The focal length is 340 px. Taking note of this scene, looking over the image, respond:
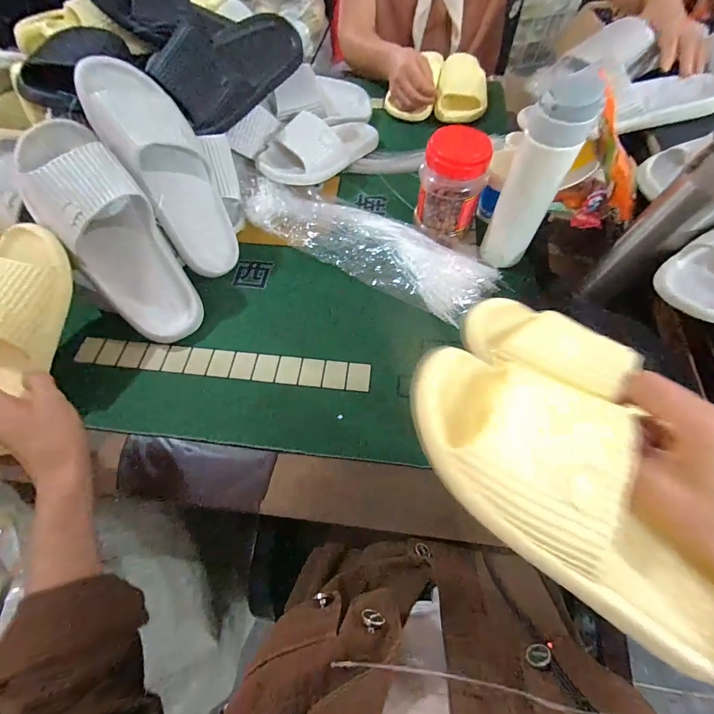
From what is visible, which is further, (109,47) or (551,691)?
(109,47)

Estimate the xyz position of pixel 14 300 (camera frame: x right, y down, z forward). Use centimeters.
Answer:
(-36.8, -6.1, 36.6)

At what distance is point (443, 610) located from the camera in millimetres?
300

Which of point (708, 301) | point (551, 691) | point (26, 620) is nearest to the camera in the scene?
point (551, 691)

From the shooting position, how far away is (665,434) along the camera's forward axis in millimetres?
200

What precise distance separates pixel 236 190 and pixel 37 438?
44.1 centimetres

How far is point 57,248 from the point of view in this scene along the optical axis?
0.407 meters

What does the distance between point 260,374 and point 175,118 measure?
1.199 ft

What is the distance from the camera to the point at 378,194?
61.7 centimetres

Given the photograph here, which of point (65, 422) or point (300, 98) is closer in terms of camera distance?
point (65, 422)

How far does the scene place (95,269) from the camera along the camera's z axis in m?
0.419

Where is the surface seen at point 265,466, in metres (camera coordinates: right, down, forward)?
(-0.106, 0.126, 0.393)

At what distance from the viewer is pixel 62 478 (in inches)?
11.72

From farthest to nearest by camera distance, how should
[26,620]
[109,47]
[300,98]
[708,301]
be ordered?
[300,98], [109,47], [708,301], [26,620]

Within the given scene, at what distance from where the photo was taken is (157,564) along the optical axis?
53.8 centimetres

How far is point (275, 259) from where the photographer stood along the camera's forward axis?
540 millimetres

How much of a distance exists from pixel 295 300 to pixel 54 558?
1.224ft

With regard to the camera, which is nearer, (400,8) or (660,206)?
(660,206)

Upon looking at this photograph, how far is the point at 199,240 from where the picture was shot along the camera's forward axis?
19.44 inches

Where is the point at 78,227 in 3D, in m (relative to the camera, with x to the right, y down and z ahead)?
(-0.324, -0.151, 0.396)

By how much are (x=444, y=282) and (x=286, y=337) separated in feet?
0.768

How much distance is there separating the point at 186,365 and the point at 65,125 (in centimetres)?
31.9

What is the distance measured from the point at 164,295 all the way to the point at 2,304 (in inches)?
6.10
